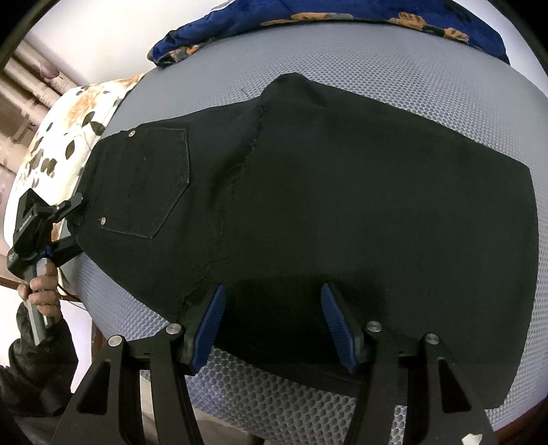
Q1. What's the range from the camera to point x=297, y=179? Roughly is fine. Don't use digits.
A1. Fifteen centimetres.

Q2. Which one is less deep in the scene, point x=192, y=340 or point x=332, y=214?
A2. Point x=192, y=340.

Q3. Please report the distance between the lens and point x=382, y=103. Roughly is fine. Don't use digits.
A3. Fourteen centimetres.

